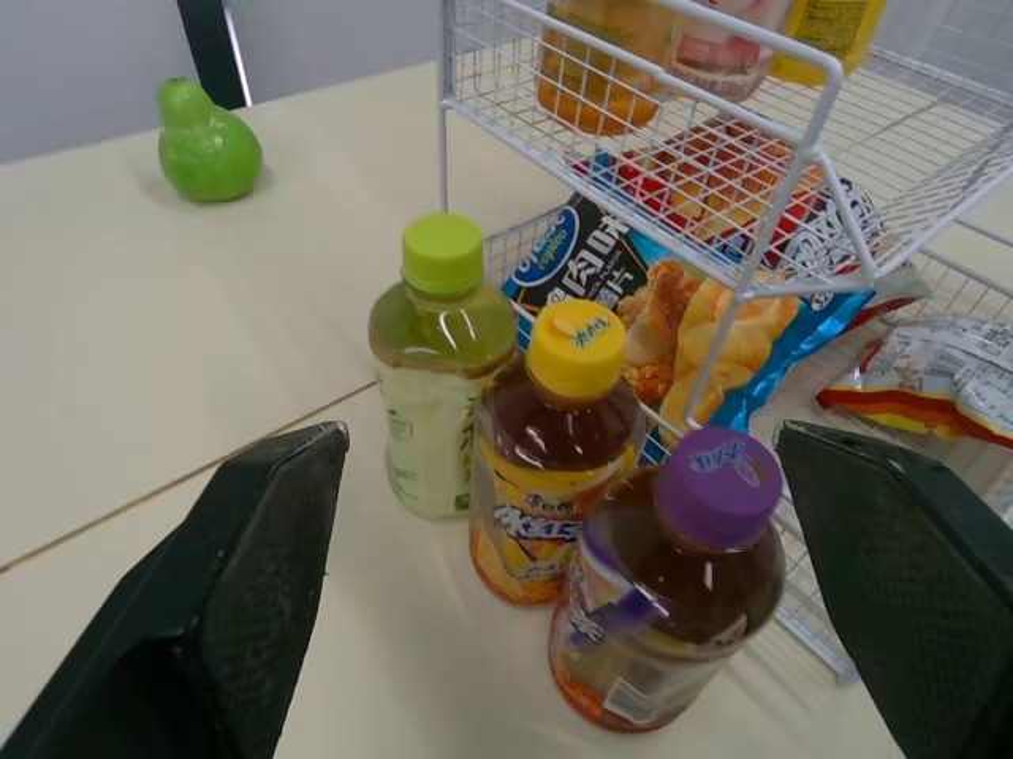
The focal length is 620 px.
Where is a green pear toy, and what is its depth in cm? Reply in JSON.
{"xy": [209, 141], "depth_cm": 46.8}
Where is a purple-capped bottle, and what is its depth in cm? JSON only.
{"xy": [673, 587], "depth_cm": 17.4}
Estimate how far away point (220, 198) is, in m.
0.49
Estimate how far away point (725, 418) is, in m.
0.31
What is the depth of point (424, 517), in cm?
31.5
